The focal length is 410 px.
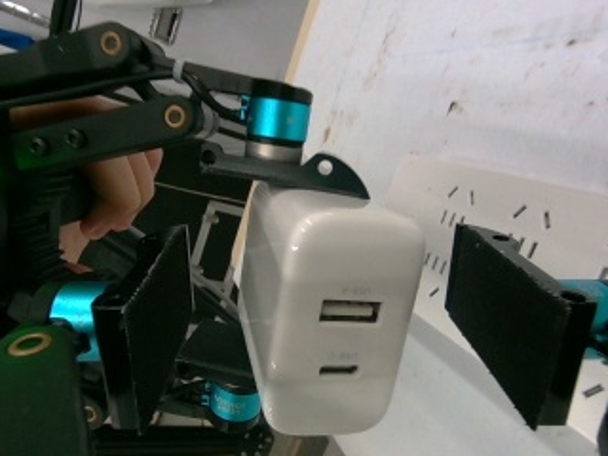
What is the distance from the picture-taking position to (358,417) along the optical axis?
0.229ft

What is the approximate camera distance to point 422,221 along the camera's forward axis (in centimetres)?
24.3

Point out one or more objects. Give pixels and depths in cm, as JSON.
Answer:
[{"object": "charger", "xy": [331, 314], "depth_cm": 6.3}]

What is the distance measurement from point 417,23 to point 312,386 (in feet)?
1.121

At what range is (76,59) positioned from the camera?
7.8cm

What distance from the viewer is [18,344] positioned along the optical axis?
69mm

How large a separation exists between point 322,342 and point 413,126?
27.7 cm

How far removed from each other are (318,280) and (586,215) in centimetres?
15.6

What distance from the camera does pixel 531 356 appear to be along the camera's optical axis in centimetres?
8.7

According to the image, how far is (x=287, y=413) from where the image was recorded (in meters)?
0.067

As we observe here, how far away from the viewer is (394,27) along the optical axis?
0.363 meters

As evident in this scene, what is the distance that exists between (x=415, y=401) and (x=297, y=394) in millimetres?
216

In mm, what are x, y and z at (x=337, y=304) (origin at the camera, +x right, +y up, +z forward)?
(5, -12, 63)

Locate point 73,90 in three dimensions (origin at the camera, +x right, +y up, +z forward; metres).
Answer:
(-0.048, 0.029, 0.082)

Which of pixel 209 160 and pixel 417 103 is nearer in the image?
pixel 209 160

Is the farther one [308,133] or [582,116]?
[308,133]

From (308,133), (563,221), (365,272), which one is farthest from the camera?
(308,133)

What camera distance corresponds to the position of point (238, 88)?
80 millimetres
